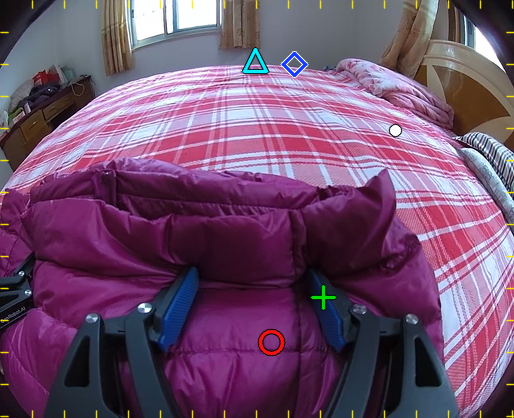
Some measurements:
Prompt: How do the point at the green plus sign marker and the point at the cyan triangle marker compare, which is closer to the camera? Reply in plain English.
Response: That would be the point at the green plus sign marker.

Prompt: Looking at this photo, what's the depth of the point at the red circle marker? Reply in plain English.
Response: Depth: 92 mm.

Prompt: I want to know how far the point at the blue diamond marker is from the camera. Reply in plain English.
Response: Depth: 1453 mm.

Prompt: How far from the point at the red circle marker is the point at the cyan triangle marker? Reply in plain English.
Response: It comes to 2098 mm.

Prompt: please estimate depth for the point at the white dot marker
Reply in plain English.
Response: About 315 mm.

